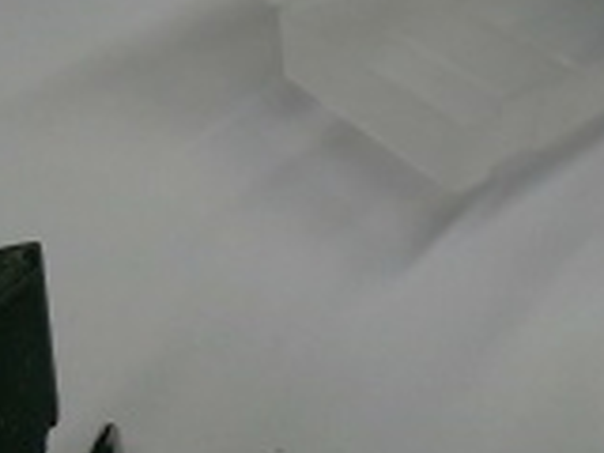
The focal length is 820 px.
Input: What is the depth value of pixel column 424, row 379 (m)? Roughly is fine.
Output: It's roughly 0.19 m from the lens.
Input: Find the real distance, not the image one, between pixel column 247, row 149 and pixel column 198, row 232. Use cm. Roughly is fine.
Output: Somewhere around 4 cm.
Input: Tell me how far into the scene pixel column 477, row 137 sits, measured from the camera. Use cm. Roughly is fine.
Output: Depth: 20 cm.
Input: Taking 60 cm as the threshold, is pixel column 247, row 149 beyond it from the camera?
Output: no
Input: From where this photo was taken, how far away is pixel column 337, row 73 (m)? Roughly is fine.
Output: Looks like 0.22 m.
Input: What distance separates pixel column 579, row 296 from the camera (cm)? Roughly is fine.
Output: Roughly 21 cm from the viewpoint.
